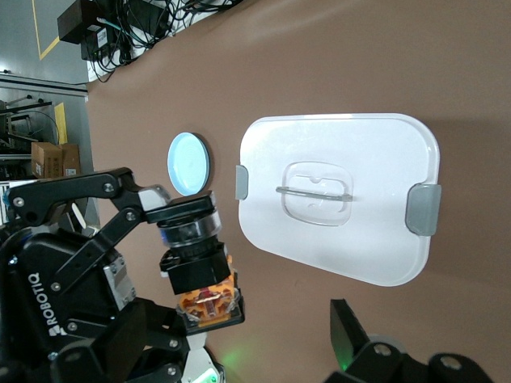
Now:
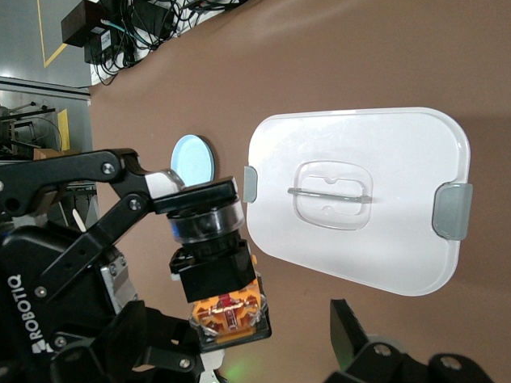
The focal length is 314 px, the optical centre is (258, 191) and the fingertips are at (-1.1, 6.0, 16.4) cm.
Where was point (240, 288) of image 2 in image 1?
[217, 283]
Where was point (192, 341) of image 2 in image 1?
[179, 326]
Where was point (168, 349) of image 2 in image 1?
[160, 332]
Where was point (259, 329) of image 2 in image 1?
[234, 315]
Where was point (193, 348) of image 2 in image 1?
[180, 332]
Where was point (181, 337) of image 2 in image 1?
[171, 323]
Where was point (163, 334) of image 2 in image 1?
[156, 320]
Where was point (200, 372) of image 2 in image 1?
[186, 351]
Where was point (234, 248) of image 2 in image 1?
[213, 250]
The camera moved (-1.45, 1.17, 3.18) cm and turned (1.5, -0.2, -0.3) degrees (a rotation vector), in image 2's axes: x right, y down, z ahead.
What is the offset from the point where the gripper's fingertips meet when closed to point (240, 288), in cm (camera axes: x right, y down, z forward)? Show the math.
In image 1: (217, 283)
Lens distortion: small
Without the rotation = (217, 283) rotated by (-1.5, 0.2, 0.3) degrees = (217, 292)
Shift in x = 217 - 240 = -23 px
Pixels from centre = 217 - 258 = -41 px
Depth = (focal length × move right - pixels from centre × move ahead) / shift = (314 × (-1.45) - (-41) × 3.18) / (-23) = (-455.3 - (-130.38)) / (-23) = -324.92 / (-23) = 14.1 cm
Right of the camera = (x - centre x) × depth / focal length = (240 - 258) × 14.1 / 314 = -0.8 cm
Down from the camera = (y - centre y) × depth / focal length = (288 - 191) × 14.1 / 314 = 4.4 cm
From the fingertips = (right, down, depth) - fingertips = (-0.8, 4.4, 14.1) - (-1.1, 6.0, 16.4) = (0.3, -1.6, -2.3) cm
Would the fingertips close on that exact spot? no
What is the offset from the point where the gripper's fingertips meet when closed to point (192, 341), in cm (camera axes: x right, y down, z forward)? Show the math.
In image 1: (179, 326)
Lens distortion: small
Without the rotation = (179, 326) rotated by (-1.5, 0.2, 0.3) degrees = (179, 335)
Shift in x = 179 - 192 = -13 px
Pixels from centre = 179 - 258 = -79 px
Depth = (focal length × move right - pixels from centre × move ahead) / shift = (314 × (-1.45) - (-79) × 3.18) / (-13) = (-455.3 - (-251.22)) / (-13) = -204.08 / (-13) = 15.7 cm
Right of the camera = (x - centre x) × depth / focal length = (192 - 258) × 15.7 / 314 = -3.3 cm
Down from the camera = (y - centre y) × depth / focal length = (341 - 191) × 15.7 / 314 = 7.5 cm
From the fingertips = (right, down, depth) - fingertips = (-3.3, 7.5, 15.7) - (-1.1, 6.0, 16.4) = (-2.2, 1.5, -0.7) cm
Would the fingertips close on that exact spot? maybe
